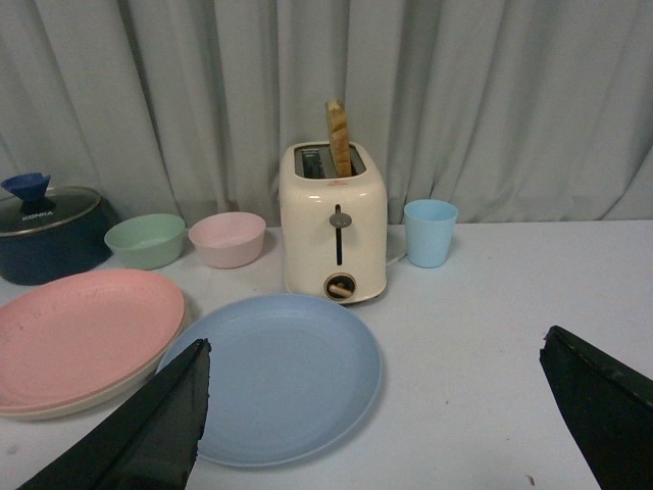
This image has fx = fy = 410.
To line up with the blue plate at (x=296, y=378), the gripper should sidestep left.
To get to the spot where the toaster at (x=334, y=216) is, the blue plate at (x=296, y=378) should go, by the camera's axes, 4 cm to the right, 17 cm up and 3 cm forward.
